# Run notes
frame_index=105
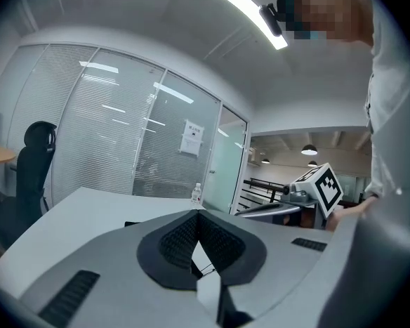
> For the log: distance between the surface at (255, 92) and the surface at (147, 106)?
Roughly 283.6 centimeters in a straight line.
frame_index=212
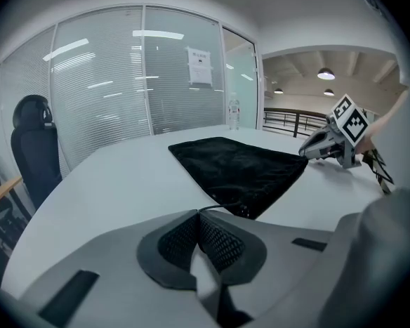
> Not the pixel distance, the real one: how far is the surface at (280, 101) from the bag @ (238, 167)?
Straight line: 459.2 centimeters.
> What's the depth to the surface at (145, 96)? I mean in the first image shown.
Estimated at 108.0 centimeters.
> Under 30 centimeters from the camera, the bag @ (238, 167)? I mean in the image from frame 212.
Yep.
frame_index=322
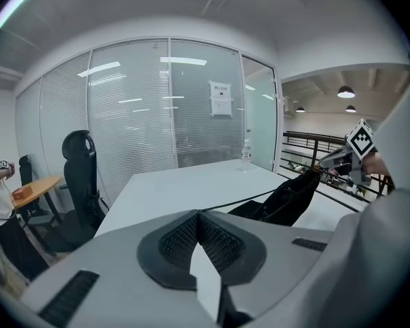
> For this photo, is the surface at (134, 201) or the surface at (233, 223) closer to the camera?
Should be the surface at (233, 223).
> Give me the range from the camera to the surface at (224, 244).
6.6 centimeters.
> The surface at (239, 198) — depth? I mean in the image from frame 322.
Close to 46.9 centimeters.
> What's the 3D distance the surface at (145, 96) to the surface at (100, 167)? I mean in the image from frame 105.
They're about 103.1 centimeters apart.
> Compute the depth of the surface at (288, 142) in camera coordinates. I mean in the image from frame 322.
Somewhere near 234.0 centimeters.
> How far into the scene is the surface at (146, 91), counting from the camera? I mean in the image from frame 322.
Its depth is about 96.4 centimeters.
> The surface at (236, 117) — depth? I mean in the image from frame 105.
219.0 centimeters.
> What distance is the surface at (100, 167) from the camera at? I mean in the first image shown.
88.0 centimeters.
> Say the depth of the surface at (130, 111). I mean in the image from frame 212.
The surface at (130, 111) sits about 85.4 centimeters away.
